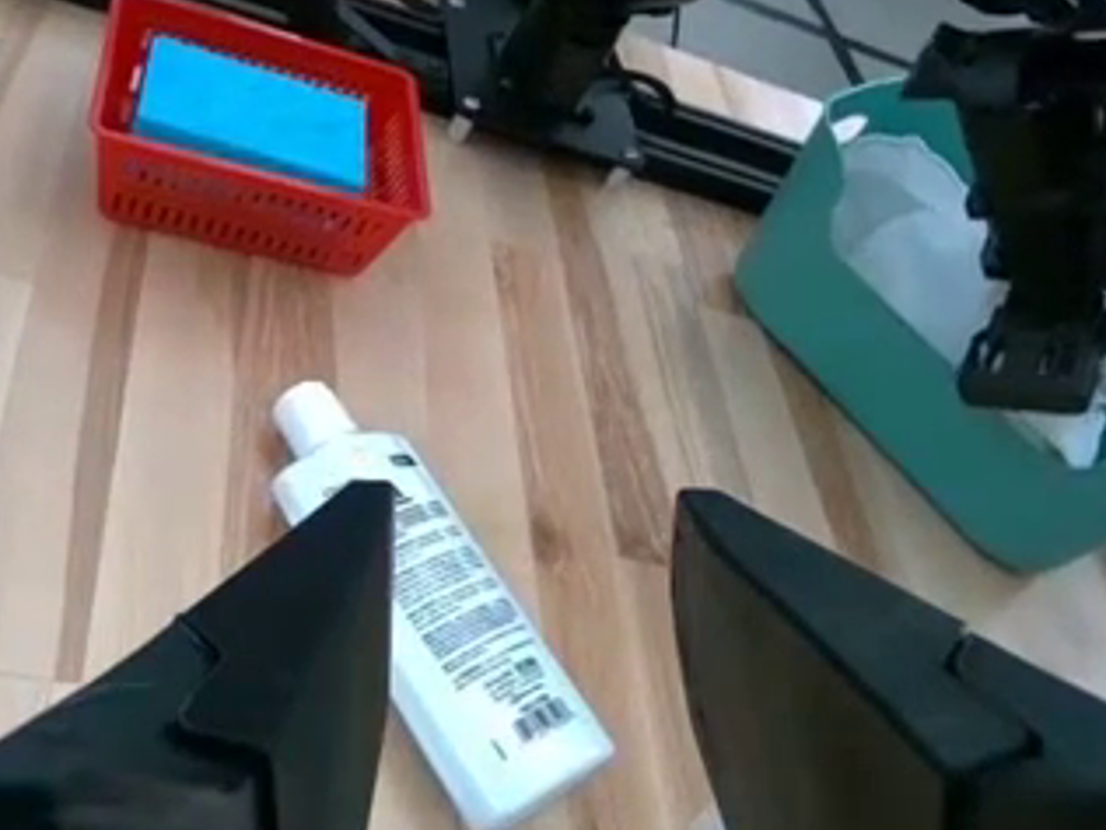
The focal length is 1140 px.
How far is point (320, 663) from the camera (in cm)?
7.2
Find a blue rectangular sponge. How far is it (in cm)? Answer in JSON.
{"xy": [229, 106], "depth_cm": 50.8}
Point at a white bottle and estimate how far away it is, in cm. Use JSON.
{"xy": [509, 733], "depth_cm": 38.3}
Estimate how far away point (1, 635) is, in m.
0.372
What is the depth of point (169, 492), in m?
0.435
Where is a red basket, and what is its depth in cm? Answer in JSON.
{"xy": [173, 190], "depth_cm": 49.6}
